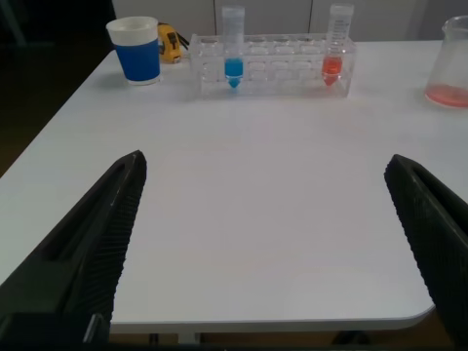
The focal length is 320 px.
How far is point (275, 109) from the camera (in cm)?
45.2
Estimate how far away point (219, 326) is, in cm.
22.5
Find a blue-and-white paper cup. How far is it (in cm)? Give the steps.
Pixel: (138, 64)
Edge pixels: (117, 51), (158, 49)
Size in pixels = sqrt((158 - 117)^2 + (51 - 49)^2) = 41 px
True size ≈ 6.2 cm
Depth = focal length * true size / size in pixels = 320 * 6.2 / 41 = 48.4 cm
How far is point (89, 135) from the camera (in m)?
0.415
